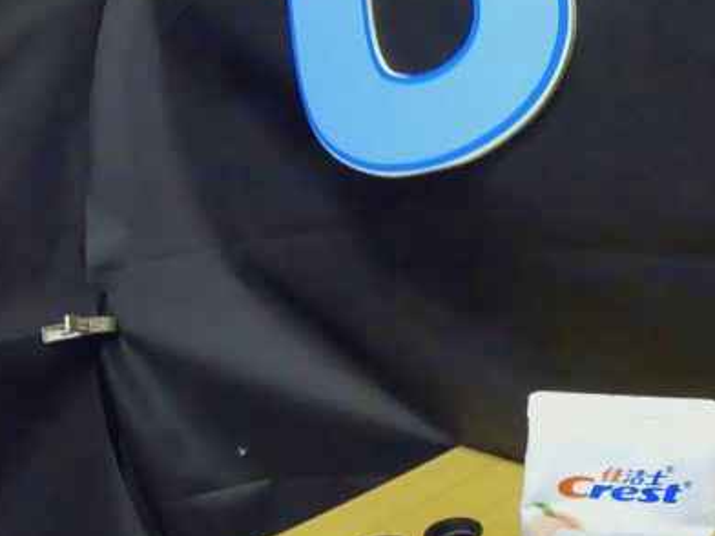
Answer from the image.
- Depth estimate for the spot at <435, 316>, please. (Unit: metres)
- It's 0.506m away.
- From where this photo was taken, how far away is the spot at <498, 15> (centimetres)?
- About 33.6cm from the camera.
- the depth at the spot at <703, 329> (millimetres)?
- Close to 306mm.
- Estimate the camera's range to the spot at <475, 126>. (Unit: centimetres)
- It's about 37.7cm away.
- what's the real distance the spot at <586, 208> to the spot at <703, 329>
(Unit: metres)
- ~0.111m
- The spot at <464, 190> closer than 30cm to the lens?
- No.
